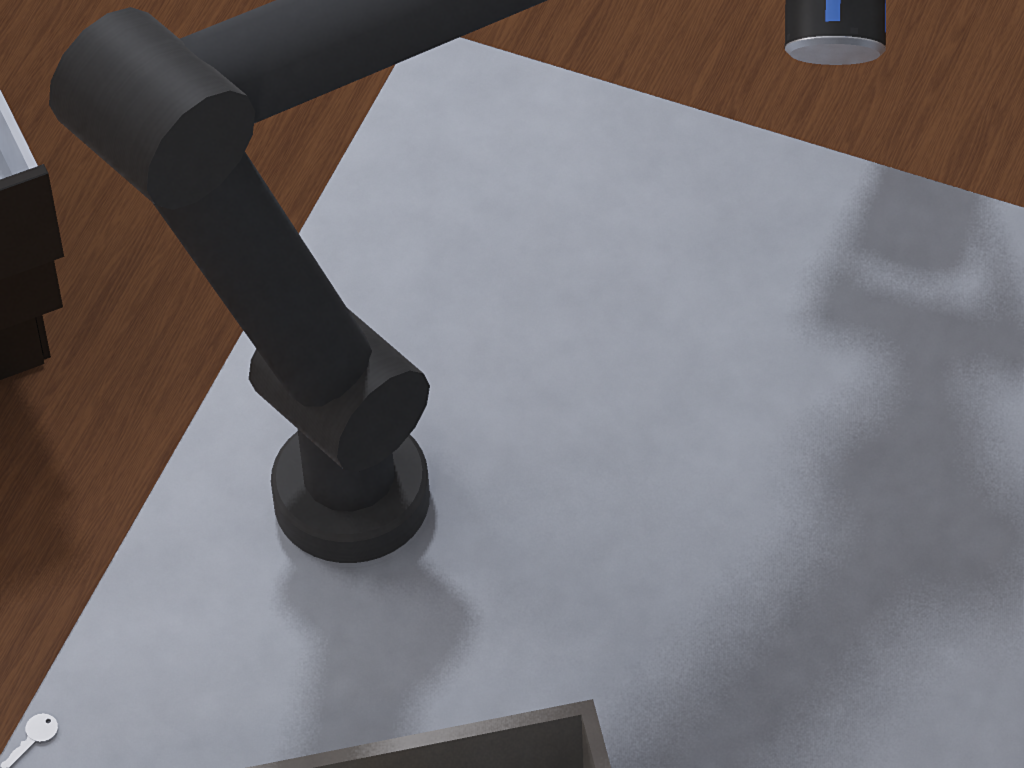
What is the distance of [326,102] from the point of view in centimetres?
446.3

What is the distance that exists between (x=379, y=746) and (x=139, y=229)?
61.86 inches

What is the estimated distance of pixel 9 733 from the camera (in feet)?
13.174

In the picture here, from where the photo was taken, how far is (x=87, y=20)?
4541mm

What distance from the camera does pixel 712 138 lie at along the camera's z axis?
129.22 inches

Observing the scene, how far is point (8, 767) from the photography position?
2.964 m

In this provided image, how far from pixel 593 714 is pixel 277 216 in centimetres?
41.8

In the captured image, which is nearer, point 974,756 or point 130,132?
point 130,132

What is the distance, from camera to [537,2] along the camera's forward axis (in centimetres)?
277.7

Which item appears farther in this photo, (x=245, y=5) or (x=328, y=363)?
(x=245, y=5)

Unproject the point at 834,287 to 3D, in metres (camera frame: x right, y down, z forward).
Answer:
(0.242, -0.072, 3.193)

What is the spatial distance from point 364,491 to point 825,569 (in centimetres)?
33.4

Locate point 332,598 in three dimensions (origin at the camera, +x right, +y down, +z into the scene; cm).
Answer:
(-12.8, 15.3, 304.2)

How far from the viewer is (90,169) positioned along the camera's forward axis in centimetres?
441.9

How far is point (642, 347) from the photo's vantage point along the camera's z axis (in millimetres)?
3166

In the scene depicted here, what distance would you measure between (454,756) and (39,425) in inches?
55.60

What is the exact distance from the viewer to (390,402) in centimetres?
294.4

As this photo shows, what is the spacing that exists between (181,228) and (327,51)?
0.149 meters

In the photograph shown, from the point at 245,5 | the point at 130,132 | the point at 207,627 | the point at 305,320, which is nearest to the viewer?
the point at 130,132

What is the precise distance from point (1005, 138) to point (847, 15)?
1.334m

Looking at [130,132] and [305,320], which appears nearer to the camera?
[130,132]

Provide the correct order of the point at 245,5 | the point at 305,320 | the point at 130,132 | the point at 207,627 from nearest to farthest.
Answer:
the point at 130,132 < the point at 305,320 < the point at 207,627 < the point at 245,5

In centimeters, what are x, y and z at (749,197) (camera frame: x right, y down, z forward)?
(18.1, -14.2, 324.7)
